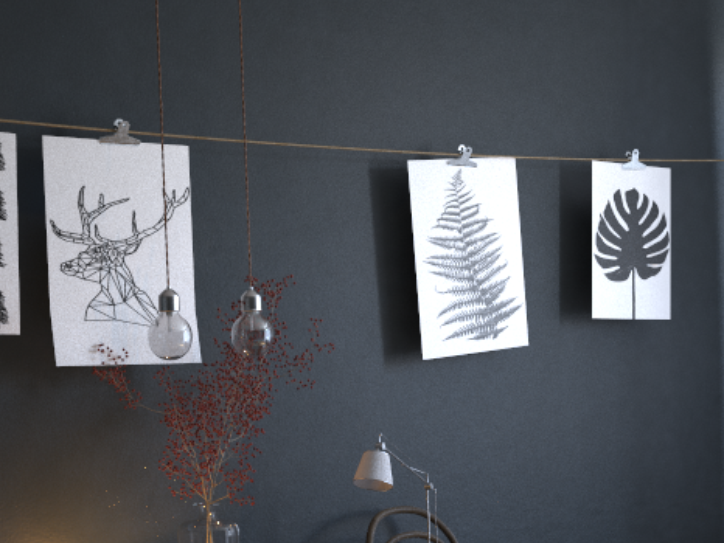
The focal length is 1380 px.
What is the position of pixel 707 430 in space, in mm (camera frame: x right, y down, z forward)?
(1371, 632, 5459)

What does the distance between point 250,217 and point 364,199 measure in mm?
440

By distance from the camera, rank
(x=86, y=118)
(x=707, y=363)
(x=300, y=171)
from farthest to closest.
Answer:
(x=707, y=363) → (x=300, y=171) → (x=86, y=118)

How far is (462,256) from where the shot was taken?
15.4 ft

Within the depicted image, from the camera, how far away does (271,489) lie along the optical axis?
431cm

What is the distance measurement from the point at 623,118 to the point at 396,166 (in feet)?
3.57

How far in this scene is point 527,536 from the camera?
193 inches

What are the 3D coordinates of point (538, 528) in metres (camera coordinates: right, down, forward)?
(0.64, 0.93, 4.93)

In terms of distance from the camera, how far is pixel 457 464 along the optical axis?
4742mm

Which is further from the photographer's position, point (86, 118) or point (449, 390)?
point (449, 390)

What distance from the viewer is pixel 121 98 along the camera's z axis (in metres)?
4.13

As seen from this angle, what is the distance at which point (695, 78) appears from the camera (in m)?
5.53

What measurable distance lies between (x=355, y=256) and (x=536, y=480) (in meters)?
1.10

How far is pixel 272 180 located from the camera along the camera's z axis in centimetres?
440

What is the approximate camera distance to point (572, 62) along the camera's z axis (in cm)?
517

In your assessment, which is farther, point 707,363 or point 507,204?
point 707,363

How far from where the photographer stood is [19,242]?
154 inches

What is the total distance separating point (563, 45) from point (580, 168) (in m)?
0.45

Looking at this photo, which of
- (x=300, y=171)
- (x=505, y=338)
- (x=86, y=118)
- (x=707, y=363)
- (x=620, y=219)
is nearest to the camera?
(x=86, y=118)

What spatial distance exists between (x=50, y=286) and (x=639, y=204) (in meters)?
2.32

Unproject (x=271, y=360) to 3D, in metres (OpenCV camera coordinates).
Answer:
(-0.29, 0.28, 4.35)

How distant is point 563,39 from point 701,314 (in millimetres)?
1224
